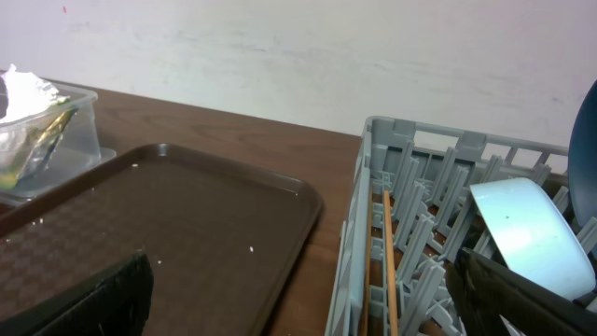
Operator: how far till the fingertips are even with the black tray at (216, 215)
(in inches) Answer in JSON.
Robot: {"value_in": 9.2}
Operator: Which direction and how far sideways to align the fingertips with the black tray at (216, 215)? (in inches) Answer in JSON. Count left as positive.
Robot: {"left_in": 3.8}
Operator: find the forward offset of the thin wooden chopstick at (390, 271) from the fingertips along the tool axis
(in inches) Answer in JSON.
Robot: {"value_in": 5.9}
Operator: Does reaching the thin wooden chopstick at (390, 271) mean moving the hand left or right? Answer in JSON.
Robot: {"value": "right"}
